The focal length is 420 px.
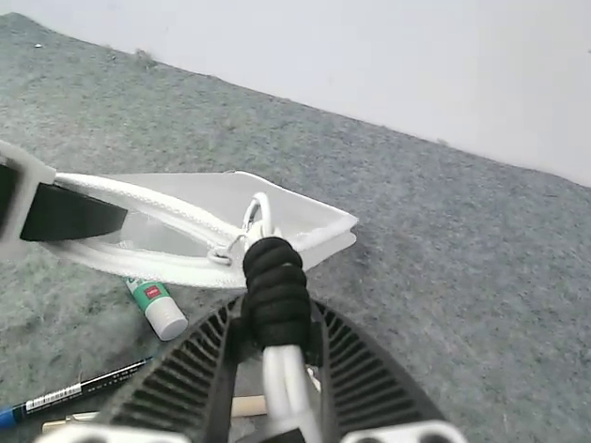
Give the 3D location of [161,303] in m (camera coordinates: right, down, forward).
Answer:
(-0.092, 0.056, 0.293)

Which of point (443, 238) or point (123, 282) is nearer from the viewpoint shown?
point (123, 282)

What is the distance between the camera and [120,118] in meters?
0.497

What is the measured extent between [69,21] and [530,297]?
697 millimetres

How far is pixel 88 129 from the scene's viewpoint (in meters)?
0.473

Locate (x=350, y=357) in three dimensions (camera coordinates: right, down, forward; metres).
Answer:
(0.013, 0.032, 0.098)

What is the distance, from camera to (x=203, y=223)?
16.3cm

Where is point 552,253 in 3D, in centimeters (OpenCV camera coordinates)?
(25.6, 3.2, 41.7)

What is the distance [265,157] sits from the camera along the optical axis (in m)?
0.473

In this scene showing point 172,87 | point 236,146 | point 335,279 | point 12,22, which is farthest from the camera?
point 12,22

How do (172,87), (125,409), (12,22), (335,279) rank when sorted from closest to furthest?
(125,409), (335,279), (172,87), (12,22)

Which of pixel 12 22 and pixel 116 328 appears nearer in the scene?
pixel 116 328

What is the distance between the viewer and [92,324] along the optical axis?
293mm

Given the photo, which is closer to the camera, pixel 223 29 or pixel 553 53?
pixel 553 53

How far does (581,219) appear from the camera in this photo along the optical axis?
1.518 feet

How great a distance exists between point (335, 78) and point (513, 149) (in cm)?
23.6

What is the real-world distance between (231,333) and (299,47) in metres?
0.483

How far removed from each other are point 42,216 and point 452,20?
43.8 cm

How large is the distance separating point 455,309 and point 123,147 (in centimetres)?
36.5

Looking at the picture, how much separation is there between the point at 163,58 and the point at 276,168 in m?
0.284

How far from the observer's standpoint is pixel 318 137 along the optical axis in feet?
1.701

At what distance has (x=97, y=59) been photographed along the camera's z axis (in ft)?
1.976

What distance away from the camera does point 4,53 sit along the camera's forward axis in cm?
58.7
